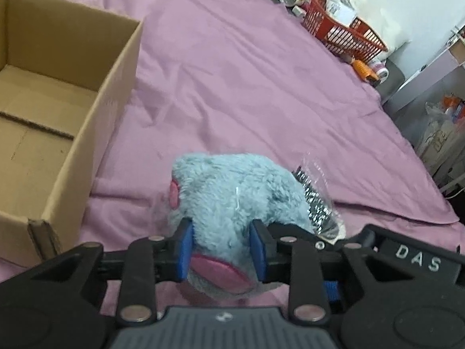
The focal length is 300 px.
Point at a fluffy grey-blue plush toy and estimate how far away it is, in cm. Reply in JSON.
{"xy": [223, 192], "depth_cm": 14.9}
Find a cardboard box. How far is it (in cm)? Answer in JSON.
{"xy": [12, 122], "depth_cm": 22.3}
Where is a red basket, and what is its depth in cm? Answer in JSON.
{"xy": [358, 41], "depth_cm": 58.5}
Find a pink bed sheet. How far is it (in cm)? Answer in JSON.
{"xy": [232, 75], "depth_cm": 38.0}
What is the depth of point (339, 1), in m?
0.619
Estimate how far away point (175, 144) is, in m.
0.284
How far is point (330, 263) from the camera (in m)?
0.089
